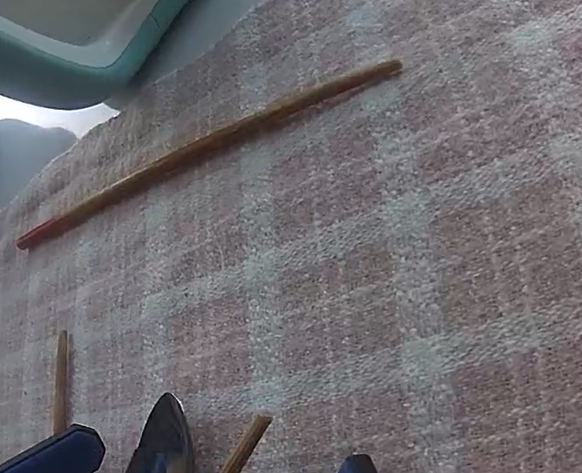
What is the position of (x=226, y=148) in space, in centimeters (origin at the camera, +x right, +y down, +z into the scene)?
(-2.2, -3.2, 18.9)

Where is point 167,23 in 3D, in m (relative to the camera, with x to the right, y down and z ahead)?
(-0.057, -0.106, 0.243)

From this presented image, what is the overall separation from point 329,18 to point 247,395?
0.429ft

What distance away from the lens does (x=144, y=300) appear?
19.2cm

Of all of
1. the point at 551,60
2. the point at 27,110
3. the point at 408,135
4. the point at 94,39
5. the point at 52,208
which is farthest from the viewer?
the point at 27,110

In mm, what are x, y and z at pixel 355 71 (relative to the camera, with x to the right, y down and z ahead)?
(20, -51, 159)

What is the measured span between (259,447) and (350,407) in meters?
0.032

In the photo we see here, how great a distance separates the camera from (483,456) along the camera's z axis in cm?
10.7

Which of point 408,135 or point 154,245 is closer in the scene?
point 408,135

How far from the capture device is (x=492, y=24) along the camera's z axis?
140 millimetres

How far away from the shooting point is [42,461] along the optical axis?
151 mm

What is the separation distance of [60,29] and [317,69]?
0.116 m

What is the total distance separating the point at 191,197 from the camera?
0.633 ft

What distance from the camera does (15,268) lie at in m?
0.272

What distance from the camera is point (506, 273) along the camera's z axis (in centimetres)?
11.8

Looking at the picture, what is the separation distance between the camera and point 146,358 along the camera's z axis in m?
0.182

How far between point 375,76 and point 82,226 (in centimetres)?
15.2

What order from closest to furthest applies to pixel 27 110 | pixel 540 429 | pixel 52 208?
pixel 540 429
pixel 52 208
pixel 27 110

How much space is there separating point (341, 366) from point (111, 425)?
0.101 m

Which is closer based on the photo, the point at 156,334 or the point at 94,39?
the point at 156,334

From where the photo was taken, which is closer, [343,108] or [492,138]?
[492,138]

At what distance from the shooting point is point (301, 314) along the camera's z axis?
0.148 m

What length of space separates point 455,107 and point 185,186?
0.339 feet
